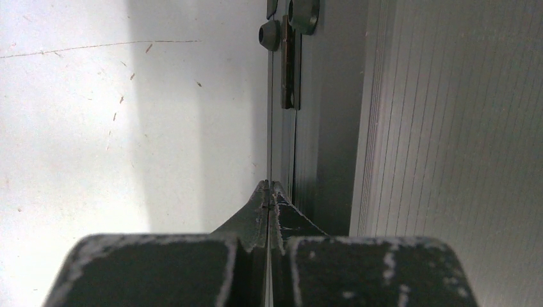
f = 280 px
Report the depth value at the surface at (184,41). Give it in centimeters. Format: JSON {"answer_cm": 17}
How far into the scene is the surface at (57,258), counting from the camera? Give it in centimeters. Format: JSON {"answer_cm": 18}
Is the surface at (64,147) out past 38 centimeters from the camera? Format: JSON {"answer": false}
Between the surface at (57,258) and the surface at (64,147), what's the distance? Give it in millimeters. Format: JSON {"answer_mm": 75}
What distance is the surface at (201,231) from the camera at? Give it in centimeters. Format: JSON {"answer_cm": 20}
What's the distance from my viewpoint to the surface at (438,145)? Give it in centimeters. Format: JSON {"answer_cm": 12}
